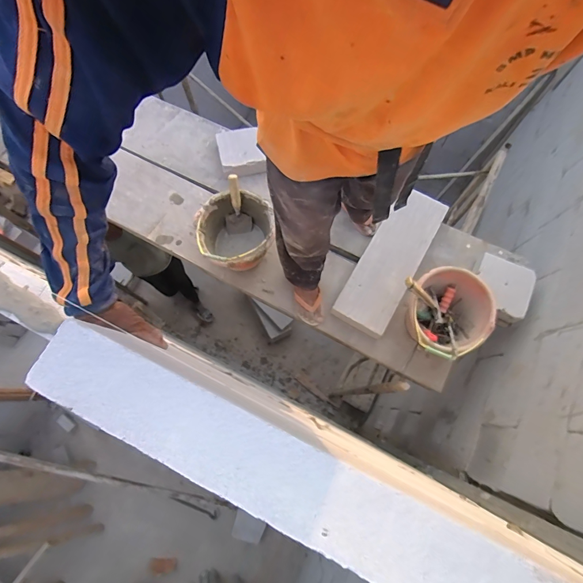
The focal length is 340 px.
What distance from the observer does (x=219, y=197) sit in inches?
50.76

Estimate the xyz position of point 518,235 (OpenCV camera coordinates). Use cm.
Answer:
(122.5, -30.0, 183.5)

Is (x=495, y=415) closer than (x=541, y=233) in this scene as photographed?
Yes

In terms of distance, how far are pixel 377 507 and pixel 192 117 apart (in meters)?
1.806

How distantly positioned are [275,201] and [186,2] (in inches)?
20.80

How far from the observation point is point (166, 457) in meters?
0.310

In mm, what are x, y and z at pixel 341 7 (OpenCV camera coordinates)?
(28, -157, 188)

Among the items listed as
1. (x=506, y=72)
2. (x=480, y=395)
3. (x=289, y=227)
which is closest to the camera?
(x=506, y=72)

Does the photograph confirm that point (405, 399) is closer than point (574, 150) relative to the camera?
No

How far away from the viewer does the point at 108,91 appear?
277 mm

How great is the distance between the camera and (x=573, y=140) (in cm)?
171.0

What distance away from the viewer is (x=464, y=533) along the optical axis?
0.296m

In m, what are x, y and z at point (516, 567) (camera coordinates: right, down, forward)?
(0.192, 0.236, 0.290)

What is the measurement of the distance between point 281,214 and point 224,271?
69.9cm

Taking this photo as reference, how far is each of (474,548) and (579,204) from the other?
159.6 centimetres

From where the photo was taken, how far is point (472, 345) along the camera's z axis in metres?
1.091

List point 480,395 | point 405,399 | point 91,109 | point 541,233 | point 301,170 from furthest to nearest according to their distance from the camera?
point 405,399, point 541,233, point 480,395, point 301,170, point 91,109

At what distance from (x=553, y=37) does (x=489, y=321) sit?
1060 millimetres

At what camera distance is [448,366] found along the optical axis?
4.168 ft

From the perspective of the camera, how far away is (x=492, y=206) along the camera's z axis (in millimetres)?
2348

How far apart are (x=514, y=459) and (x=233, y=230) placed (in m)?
1.250

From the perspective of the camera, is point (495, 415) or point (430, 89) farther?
point (495, 415)

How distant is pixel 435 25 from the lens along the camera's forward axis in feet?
0.636
